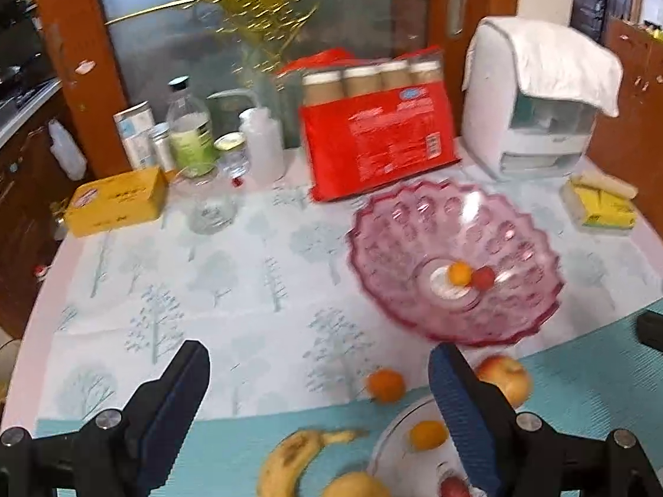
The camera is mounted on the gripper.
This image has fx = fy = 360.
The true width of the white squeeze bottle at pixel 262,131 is 61 millimetres.
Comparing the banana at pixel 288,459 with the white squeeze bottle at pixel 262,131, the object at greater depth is the white squeeze bottle.
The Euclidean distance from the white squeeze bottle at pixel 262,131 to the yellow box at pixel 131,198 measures 251 millimetres.
